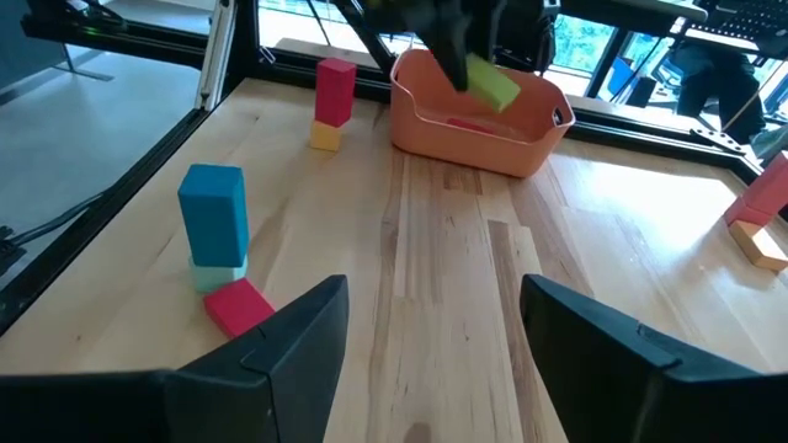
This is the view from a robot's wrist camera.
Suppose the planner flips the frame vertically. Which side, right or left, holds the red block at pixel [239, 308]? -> Left
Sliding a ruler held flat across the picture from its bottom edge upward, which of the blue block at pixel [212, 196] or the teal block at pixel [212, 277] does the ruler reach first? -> The teal block
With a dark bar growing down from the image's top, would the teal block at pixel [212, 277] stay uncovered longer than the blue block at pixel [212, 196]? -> Yes
